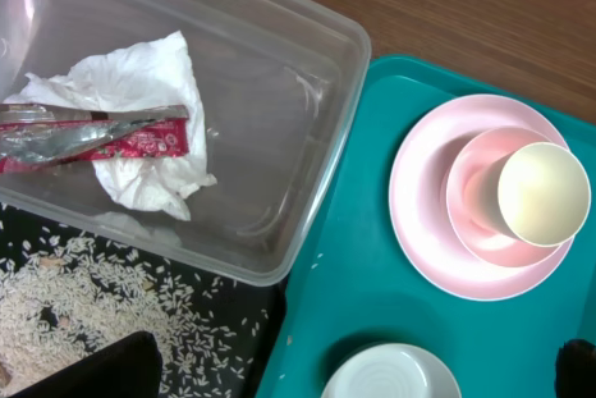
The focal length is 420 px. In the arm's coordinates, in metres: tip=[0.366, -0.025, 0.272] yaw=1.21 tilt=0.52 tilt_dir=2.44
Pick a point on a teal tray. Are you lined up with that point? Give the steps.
Teal tray: pixel (363, 302)
Where the gripper would land: (301, 256)
Error right in the picture: about 0.057 m
Error up in the picture: about -0.043 m
Picture right, in the arm's axes = (cos(yaw), sin(yaw)) = (cos(1.21), sin(1.21)) = (0.353, 0.936)
Picture up, in the arm's axes = (-sin(yaw), cos(yaw)) = (-0.936, 0.353)
Move = error right * picture right + error up * picture up = 0.057 * (0.353, 0.936) + (-0.043) * (-0.936, 0.353) = (0.060, 0.038) m
New position = tip + move = (0.366, -0.025) + (0.060, 0.038) = (0.426, 0.013) m
Distance to move = sqrt(0.060^2 + 0.038^2) = 0.071 m
Lined up (within 0.02 m)? 0.071 >= 0.02, so no
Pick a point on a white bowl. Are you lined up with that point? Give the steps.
White bowl: pixel (392, 394)
Where the gripper would land: (301, 256)
Error right in the picture: about 0.081 m
Error up in the picture: about -0.125 m
Picture right, in the arm's axes = (cos(yaw), sin(yaw)) = (cos(1.21), sin(1.21)) = (0.353, 0.936)
Picture up, in the arm's axes = (-sin(yaw), cos(yaw)) = (-0.936, 0.353)
Move = error right * picture right + error up * picture up = 0.081 * (0.353, 0.936) + (-0.125) * (-0.936, 0.353) = (0.146, 0.032) m
New position = tip + move = (0.366, -0.025) + (0.146, 0.032) = (0.512, 0.007) m
Distance to move = sqrt(0.146^2 + 0.032^2) = 0.149 m
Lined up (within 0.02 m)? 0.149 >= 0.02, so no
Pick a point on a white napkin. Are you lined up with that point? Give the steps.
White napkin: pixel (138, 78)
Where the gripper would land: (301, 256)
Error right in the picture: about -0.128 m
Error up in the picture: about 0.140 m
Picture right, in the arm's axes = (cos(yaw), sin(yaw)) = (cos(1.21), sin(1.21)) = (0.353, 0.936)
Picture up, in the arm's axes = (-sin(yaw), cos(yaw)) = (-0.936, 0.353)
Move = error right * picture right + error up * picture up = -0.128 * (0.353, 0.936) + 0.140 * (-0.936, 0.353) = (-0.176, -0.070) m
New position = tip + move = (0.366, -0.025) + (-0.176, -0.070) = (0.190, -0.095) m
Distance to move = sqrt((-0.176)^2 + (-0.070)^2) = 0.189 m
Lined up (within 0.02 m)? 0.189 >= 0.02, so no
